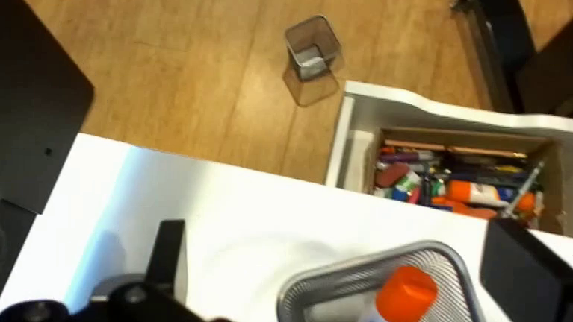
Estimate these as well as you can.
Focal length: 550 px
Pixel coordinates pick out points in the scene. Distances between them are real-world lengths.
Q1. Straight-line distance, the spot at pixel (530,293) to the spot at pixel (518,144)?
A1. 658 mm

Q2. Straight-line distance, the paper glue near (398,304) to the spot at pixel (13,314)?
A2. 232 mm

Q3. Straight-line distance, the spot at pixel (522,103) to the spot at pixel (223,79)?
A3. 609 mm

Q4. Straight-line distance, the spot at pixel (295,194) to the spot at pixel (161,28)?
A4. 982 mm

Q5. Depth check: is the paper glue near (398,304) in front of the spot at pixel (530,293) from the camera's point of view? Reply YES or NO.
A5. NO

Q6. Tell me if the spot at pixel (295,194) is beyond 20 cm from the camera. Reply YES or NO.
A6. YES

